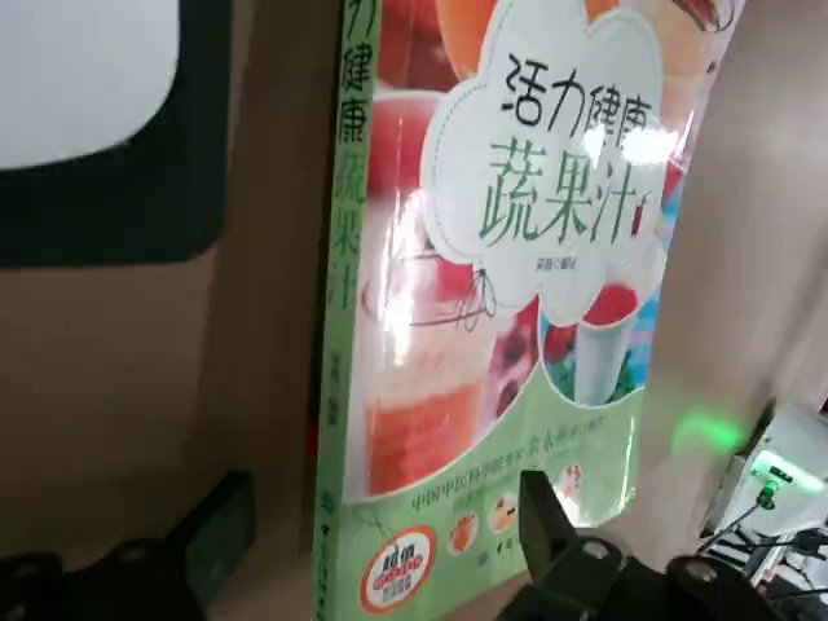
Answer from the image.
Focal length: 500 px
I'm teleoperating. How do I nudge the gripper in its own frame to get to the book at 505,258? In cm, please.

right 3.6 cm, up 6.9 cm, forward 0.8 cm

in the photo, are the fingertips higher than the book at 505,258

no

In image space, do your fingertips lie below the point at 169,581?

no

